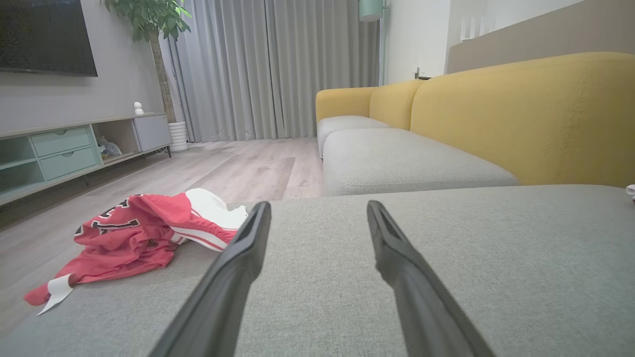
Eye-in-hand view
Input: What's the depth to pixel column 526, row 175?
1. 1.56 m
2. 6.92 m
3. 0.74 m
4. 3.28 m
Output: 3. 0.74 m
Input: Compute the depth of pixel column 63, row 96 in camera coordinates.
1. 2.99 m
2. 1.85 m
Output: 2. 1.85 m
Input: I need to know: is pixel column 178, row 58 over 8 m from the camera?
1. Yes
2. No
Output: 2. No
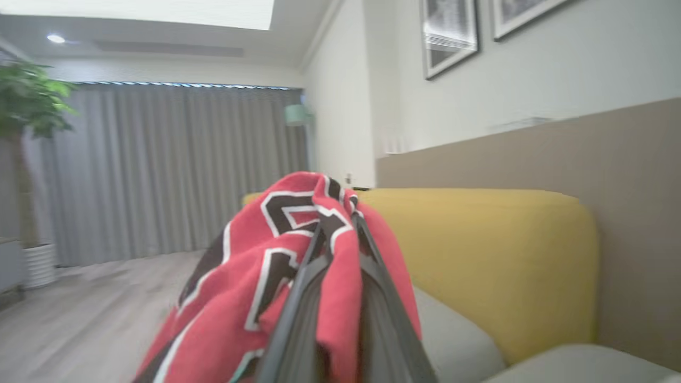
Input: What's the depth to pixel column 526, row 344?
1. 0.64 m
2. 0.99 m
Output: 1. 0.64 m
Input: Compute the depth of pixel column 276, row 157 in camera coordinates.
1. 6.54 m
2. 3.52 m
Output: 2. 3.52 m
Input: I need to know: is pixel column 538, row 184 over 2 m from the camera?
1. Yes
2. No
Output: 2. No
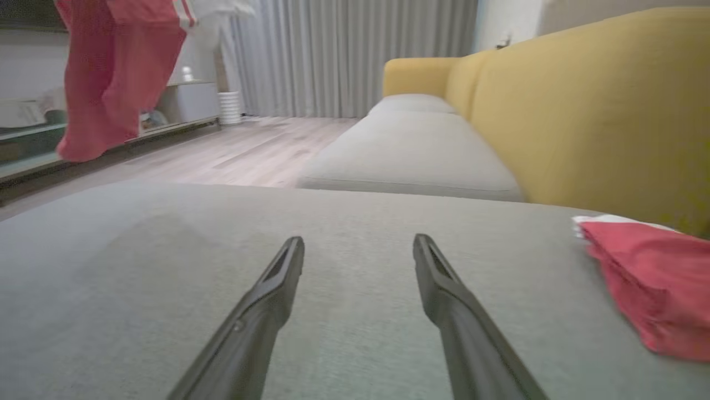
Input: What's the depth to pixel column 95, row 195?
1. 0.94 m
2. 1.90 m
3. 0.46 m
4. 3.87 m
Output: 3. 0.46 m
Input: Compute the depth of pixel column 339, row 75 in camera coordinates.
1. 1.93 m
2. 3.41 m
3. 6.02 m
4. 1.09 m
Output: 2. 3.41 m
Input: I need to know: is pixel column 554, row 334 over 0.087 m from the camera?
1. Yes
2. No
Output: 1. Yes
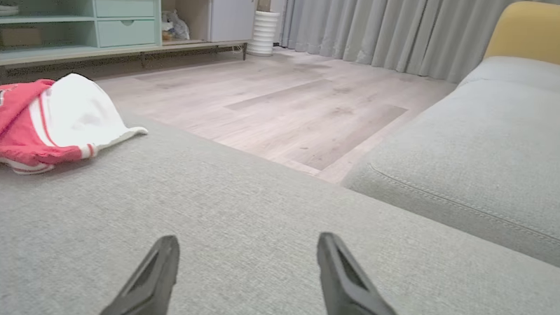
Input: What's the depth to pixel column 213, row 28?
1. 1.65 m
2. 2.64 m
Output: 2. 2.64 m
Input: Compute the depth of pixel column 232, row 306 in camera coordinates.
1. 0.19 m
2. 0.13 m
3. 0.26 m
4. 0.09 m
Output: 1. 0.19 m
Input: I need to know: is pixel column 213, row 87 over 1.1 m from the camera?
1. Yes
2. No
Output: 1. Yes
